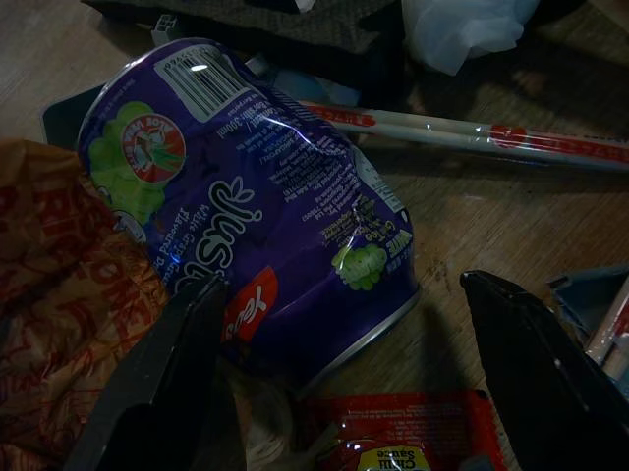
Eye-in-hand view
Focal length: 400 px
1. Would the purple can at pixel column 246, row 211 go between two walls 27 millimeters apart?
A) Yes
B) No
B)
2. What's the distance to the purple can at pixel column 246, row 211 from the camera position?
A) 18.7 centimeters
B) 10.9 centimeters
B)
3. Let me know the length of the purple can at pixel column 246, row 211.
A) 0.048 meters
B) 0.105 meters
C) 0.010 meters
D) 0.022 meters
B)
